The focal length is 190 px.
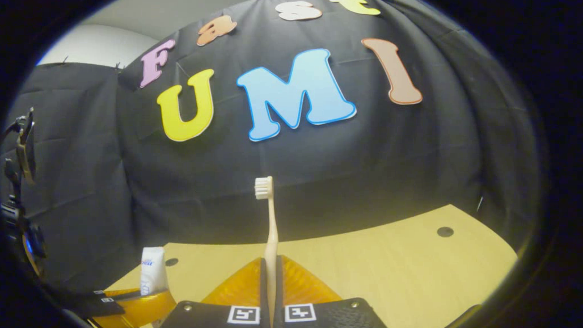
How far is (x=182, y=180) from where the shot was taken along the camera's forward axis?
2.105ft

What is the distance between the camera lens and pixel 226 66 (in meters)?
0.593

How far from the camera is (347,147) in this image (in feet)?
1.751

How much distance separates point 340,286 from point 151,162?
0.883 metres

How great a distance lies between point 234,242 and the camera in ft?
2.061

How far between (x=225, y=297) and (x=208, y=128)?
2.143 feet

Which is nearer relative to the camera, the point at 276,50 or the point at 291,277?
the point at 291,277

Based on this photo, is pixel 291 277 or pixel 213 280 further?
pixel 213 280

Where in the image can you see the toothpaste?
(152,264)

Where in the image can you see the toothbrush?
(269, 227)

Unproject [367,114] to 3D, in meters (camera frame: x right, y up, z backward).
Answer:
(0.236, 0.175, -0.508)

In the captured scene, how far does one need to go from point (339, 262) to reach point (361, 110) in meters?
0.481

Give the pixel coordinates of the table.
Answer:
(416, 266)

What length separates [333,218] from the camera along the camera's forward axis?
0.561 meters

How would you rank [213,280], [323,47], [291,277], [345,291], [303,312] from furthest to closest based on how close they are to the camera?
[323,47], [213,280], [345,291], [291,277], [303,312]

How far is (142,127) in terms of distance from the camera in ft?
2.149

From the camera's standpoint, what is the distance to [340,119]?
527 mm

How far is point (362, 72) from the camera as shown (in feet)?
1.624

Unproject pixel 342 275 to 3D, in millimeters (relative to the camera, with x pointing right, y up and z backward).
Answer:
(119, -264, -311)

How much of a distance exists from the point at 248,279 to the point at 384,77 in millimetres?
658
